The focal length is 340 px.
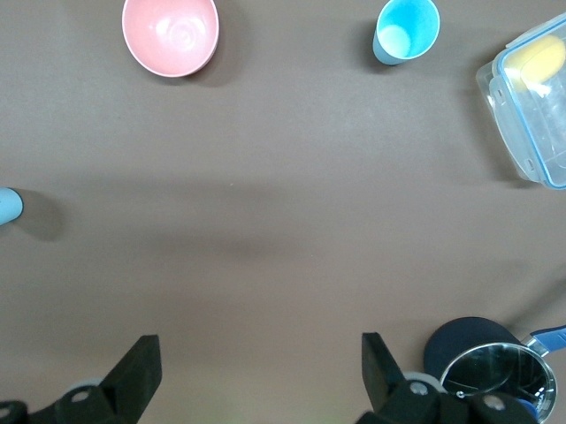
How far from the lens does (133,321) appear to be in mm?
623

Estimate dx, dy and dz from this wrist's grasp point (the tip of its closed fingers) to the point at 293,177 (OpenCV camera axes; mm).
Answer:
(24, -117, 389)

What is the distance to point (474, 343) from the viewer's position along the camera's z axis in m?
0.515

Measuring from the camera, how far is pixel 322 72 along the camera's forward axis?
51.9 cm

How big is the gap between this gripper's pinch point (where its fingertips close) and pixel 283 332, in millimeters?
472

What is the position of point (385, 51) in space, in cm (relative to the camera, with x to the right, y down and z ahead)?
(13.6, -22.1, 46.3)

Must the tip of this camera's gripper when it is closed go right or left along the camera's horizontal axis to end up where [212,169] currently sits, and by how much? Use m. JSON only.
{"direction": "left", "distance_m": 0.107}

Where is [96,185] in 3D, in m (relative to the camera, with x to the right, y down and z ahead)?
(-0.318, -0.046, 0.574)

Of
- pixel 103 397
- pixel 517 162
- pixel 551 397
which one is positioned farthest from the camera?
pixel 551 397

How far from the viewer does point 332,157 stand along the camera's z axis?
54.3 centimetres

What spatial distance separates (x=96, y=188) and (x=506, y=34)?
0.683 m

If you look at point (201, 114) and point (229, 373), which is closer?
point (201, 114)

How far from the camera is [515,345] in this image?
20.00 inches

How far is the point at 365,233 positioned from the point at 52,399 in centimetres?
68.6

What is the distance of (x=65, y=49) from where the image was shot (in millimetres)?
531

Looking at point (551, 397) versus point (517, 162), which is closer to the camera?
point (517, 162)

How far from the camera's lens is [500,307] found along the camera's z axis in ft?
1.900

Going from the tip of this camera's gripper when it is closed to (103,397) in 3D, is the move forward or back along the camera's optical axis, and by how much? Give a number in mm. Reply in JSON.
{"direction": "back", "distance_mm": 60}

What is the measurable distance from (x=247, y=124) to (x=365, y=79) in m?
0.194

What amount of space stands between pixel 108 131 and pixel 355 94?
1.310 ft

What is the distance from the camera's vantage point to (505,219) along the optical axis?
54.8cm

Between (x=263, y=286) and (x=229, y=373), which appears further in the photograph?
(x=229, y=373)

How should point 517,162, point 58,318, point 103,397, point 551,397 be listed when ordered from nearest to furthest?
point 103,397
point 517,162
point 551,397
point 58,318

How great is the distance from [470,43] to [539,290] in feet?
1.365

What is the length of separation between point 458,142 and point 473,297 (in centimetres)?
26.3

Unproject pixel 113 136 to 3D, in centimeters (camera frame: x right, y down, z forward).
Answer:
(-28.0, -12.6, 55.5)

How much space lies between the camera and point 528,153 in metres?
0.463
